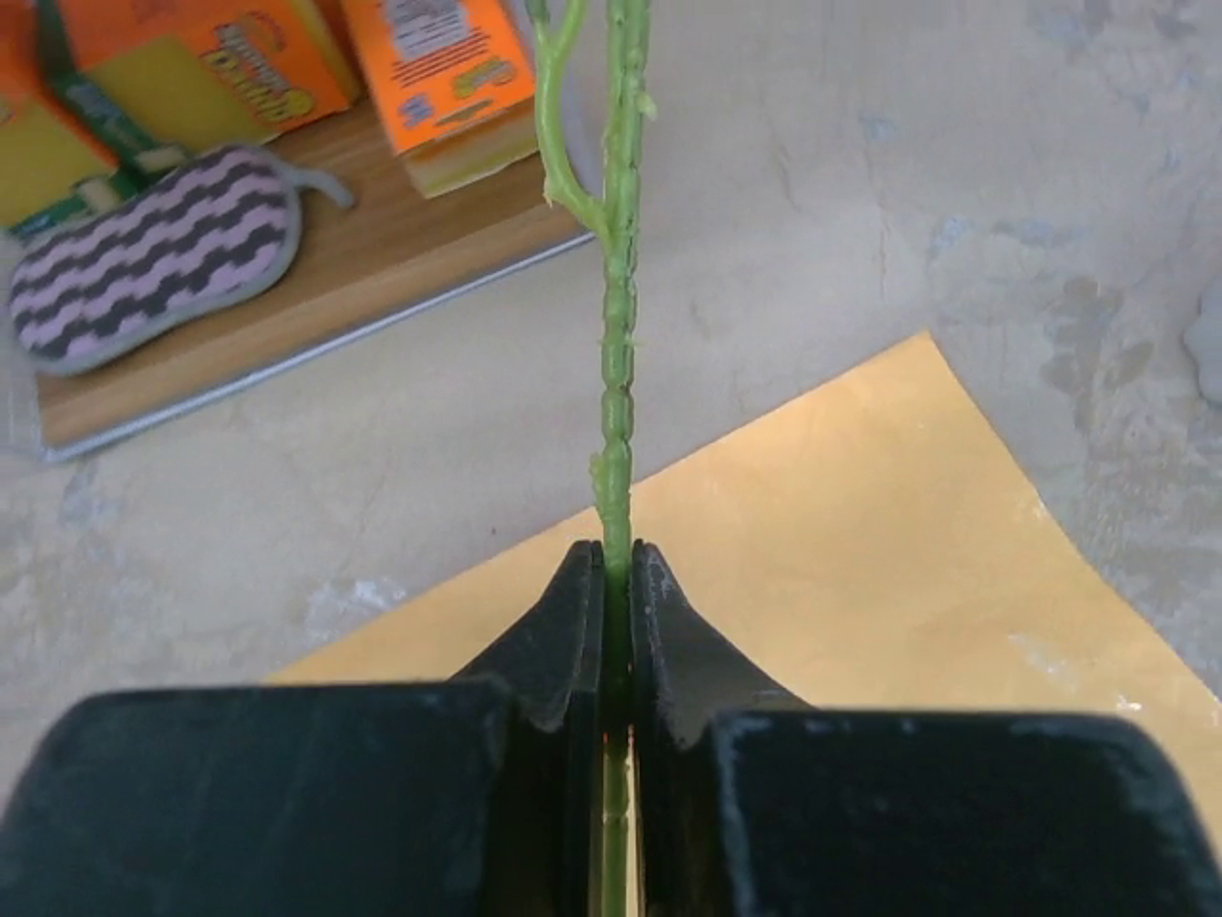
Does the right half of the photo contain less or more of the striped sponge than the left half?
less
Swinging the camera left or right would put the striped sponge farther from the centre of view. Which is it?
right
